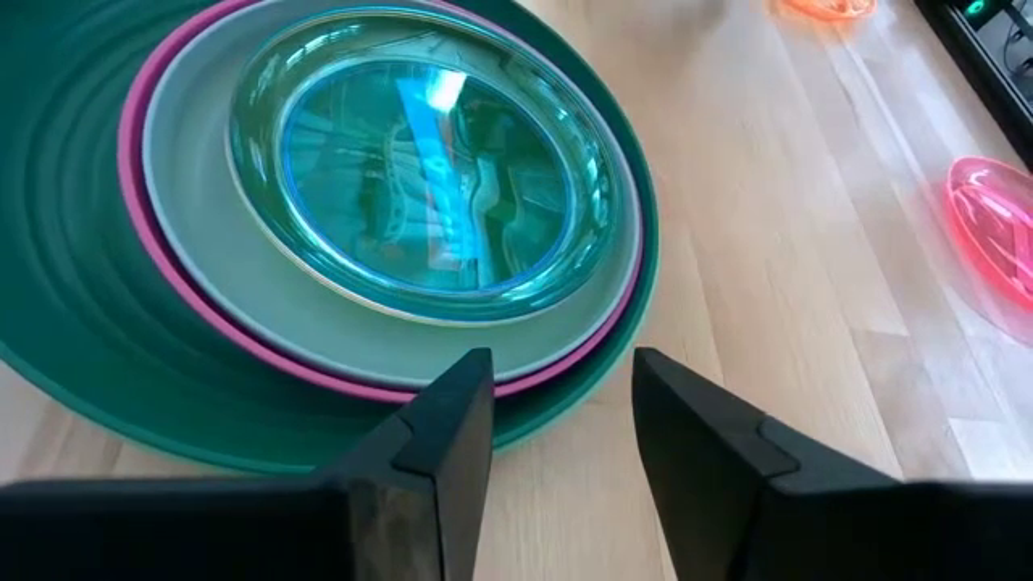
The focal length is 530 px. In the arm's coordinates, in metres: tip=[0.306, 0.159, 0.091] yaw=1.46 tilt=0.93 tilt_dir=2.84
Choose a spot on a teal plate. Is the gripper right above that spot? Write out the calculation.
Teal plate: pixel (105, 339)
Spot straight below the gripper: (480, 484)
Gap right in the image ~ -0.117 m
Gap up in the image ~ 0.024 m
Image right, in the arm's axes = (cos(yaw), sin(yaw)) = (cos(1.46), sin(1.46)) = (0.111, 0.994)
Image up, in the arm's axes = (-sin(yaw), cos(yaw)) = (-0.994, 0.111)
Move = gap right * image right + gap up * image up = -0.117 * (0.111, 0.994) + 0.024 * (-0.994, 0.111) = (-0.037, -0.114) m
New position = tip + move = (0.306, 0.159) + (-0.037, -0.114) = (0.269, 0.045) m
Distance to move = sqrt((-0.037)**2 + (-0.114)**2) = 0.120 m
Lined up (within 0.02 m)? 0.120 >= 0.02, so no
